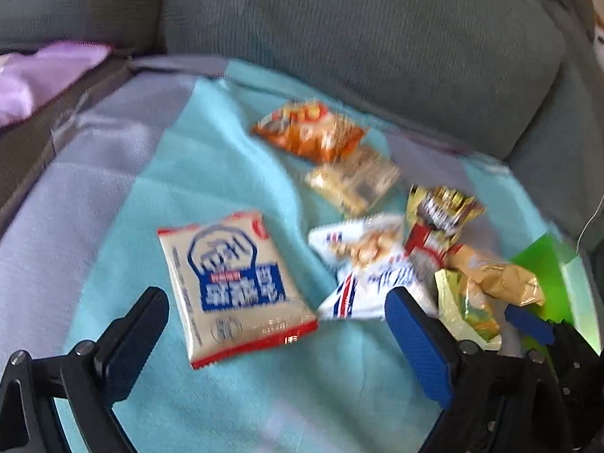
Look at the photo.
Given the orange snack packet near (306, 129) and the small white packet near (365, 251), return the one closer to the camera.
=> the small white packet
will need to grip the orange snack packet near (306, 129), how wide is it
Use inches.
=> 3 inches
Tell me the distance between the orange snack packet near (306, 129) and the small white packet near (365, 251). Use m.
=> 0.13 metres
